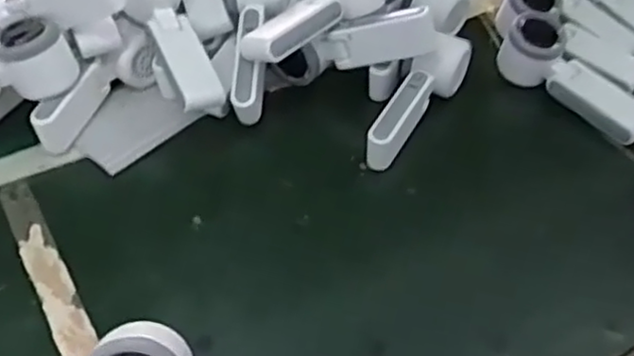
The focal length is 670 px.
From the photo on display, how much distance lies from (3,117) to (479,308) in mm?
489

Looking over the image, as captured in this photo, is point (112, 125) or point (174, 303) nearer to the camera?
point (174, 303)

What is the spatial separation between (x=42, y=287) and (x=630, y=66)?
622 mm

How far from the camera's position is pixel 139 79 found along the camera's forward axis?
70.2 centimetres

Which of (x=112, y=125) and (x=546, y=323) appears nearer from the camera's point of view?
(x=546, y=323)

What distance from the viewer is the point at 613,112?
649 millimetres

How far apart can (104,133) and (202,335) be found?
0.811 ft

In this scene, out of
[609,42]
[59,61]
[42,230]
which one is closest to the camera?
[42,230]

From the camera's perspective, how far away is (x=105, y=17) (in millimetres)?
631

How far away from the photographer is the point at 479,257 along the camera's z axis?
56.2cm

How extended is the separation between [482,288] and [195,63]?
0.33 m

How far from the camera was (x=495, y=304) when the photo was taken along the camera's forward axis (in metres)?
0.54

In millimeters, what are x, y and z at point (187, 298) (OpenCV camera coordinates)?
(-101, 96, 528)

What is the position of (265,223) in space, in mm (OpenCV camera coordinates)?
(-44, 39, 573)

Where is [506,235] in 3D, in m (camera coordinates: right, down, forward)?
(0.163, 0.050, 0.563)

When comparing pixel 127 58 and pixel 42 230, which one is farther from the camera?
pixel 127 58

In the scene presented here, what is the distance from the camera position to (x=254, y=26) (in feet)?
2.08

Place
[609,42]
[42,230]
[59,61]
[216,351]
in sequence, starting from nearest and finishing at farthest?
[216,351], [42,230], [59,61], [609,42]

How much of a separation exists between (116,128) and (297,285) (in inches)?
10.05

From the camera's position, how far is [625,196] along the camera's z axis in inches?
22.82

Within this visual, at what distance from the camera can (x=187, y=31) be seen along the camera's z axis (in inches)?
25.88

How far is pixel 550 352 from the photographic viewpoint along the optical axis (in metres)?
0.51

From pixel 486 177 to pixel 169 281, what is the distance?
0.29m
